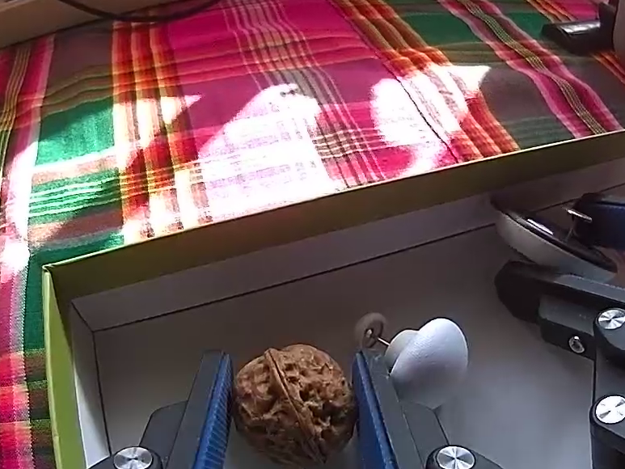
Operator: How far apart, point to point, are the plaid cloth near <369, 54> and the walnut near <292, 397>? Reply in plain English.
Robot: Straight-line distance, the plaid cloth near <369, 54> to the walnut near <292, 397>: 0.181 m.
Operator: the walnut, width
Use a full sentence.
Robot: In reality, the walnut is 0.027 m wide.
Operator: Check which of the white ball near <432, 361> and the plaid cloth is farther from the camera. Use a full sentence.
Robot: Ranking the white ball near <432, 361> and the plaid cloth by depth, the farther comes out as the plaid cloth.
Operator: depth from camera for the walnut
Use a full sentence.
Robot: The distance from the camera to the walnut is 0.105 m.
